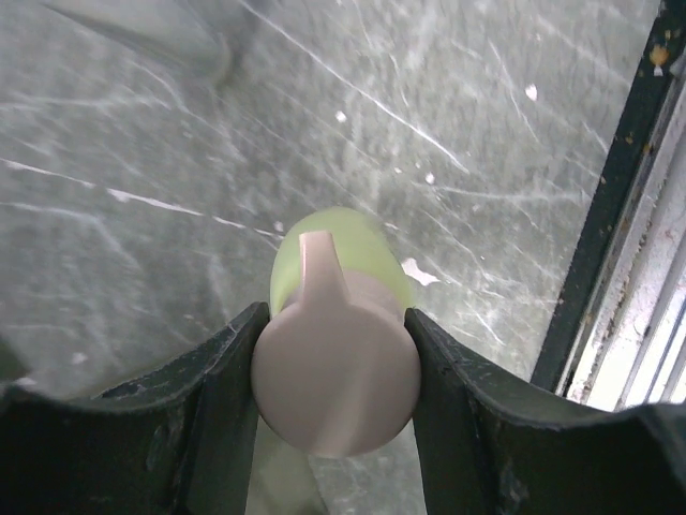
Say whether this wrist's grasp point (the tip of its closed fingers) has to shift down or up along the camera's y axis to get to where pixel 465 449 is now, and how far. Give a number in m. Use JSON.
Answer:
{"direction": "down", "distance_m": 0.017}

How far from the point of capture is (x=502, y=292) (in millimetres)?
366

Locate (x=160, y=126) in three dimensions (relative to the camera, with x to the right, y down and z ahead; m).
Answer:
(-0.172, -0.127, 0.395)

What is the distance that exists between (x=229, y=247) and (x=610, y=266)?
1.111ft

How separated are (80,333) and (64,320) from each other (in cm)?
2.2

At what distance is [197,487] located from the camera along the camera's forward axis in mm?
75

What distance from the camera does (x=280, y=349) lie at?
0.12 m

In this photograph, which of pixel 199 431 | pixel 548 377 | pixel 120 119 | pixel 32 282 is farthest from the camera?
pixel 32 282

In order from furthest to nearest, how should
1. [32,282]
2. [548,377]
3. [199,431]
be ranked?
[32,282] → [548,377] → [199,431]

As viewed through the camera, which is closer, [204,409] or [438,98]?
[204,409]

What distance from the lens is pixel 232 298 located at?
1.327ft

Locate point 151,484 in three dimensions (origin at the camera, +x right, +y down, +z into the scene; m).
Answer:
(-0.028, 0.033, 0.062)

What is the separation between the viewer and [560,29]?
0.34m

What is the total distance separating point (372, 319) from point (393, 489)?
1.159 ft

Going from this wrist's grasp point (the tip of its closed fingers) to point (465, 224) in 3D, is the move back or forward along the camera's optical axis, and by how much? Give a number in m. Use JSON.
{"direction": "forward", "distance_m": 0.215}

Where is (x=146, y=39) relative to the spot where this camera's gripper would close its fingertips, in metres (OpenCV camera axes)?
(-0.128, -0.162, 0.120)

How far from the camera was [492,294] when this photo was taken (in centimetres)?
36.8

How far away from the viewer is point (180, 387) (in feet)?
0.26

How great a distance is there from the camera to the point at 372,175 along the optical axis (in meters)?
0.37

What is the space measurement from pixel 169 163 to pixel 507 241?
1.044 feet

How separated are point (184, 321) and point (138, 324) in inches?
2.01

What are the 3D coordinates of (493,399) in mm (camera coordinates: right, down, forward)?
(27, 25, 74)

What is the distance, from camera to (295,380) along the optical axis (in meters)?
0.12

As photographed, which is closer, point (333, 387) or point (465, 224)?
point (333, 387)

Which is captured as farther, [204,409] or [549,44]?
[549,44]

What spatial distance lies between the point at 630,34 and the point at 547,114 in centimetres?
8.4

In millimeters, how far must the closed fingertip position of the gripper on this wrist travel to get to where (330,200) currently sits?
241
